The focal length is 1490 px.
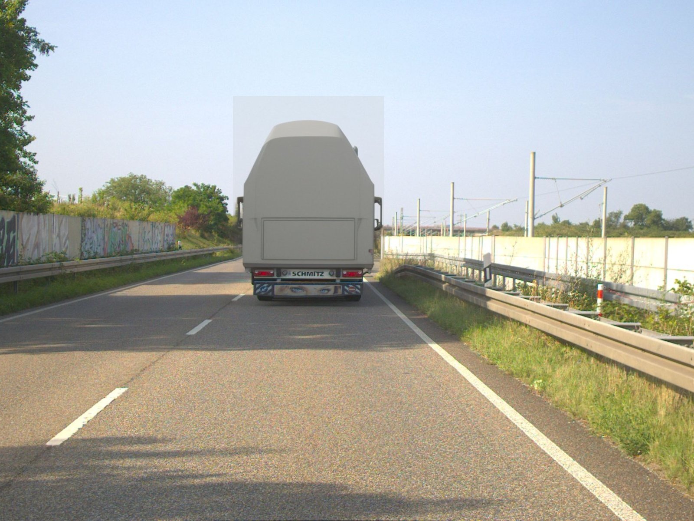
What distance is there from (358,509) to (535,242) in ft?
222

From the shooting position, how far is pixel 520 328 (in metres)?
21.8

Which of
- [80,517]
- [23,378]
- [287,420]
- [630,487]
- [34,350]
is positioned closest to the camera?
[80,517]

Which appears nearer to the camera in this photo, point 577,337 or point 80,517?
point 80,517

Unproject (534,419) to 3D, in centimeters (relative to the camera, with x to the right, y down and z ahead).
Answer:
(154, 130, 1228)

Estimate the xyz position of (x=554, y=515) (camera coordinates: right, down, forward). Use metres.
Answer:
(1.12, 1.37, 8.07)

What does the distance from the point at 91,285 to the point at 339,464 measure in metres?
28.4

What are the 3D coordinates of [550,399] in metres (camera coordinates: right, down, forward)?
(1.90, 1.29, 13.94)

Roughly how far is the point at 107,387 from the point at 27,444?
4.01 metres

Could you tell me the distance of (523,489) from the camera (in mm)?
8882

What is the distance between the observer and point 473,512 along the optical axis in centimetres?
817

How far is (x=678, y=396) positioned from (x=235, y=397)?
411 centimetres

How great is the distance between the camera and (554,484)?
362 inches

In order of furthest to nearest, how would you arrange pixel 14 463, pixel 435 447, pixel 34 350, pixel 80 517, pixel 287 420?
1. pixel 34 350
2. pixel 287 420
3. pixel 435 447
4. pixel 14 463
5. pixel 80 517

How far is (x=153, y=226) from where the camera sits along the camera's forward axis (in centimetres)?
7511

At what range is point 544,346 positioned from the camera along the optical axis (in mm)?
17722

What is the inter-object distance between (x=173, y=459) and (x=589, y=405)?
4.08 metres

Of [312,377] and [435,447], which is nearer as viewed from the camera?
[435,447]

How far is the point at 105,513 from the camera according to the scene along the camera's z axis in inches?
316

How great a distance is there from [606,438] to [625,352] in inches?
69.7

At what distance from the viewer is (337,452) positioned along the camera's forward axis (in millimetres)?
10445

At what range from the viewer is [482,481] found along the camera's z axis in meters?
9.26

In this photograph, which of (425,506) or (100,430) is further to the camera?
(100,430)
